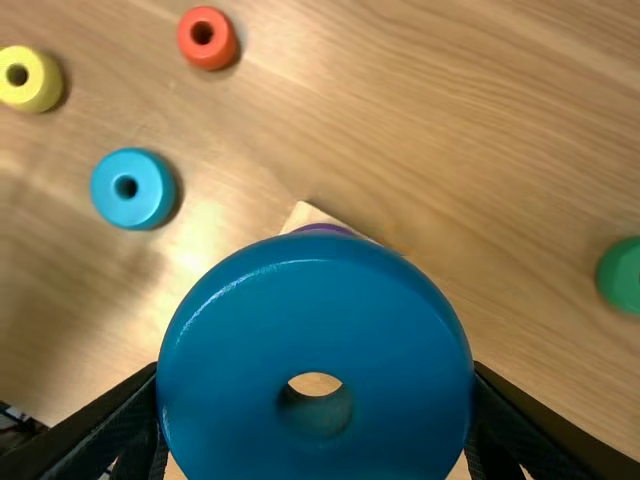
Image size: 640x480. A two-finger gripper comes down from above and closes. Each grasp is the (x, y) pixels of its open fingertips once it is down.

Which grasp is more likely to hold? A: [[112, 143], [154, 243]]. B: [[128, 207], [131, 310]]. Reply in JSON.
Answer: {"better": "A", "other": "finger_hits_object"}

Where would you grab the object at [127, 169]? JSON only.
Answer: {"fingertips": [[131, 242], [146, 137]]}

